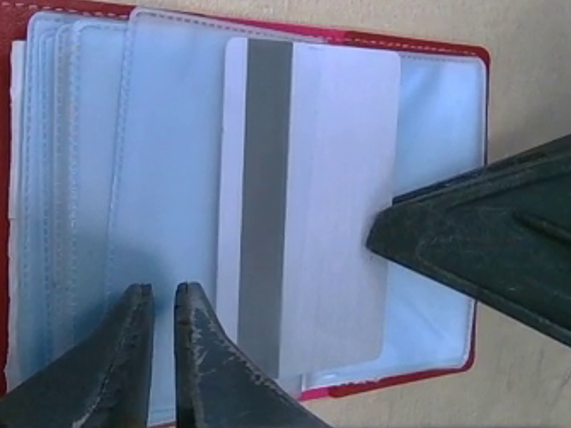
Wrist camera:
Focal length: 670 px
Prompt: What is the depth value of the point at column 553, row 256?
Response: Approximately 17.5 cm.

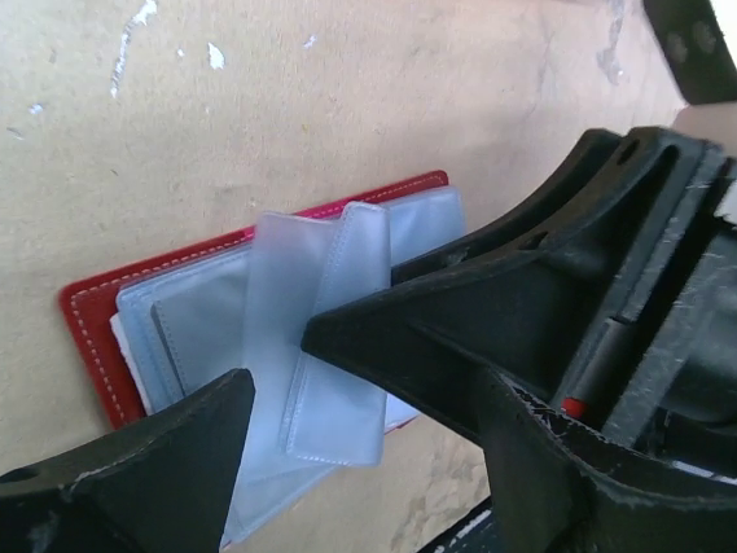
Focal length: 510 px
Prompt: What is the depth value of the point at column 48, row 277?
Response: Approximately 13.8 cm.

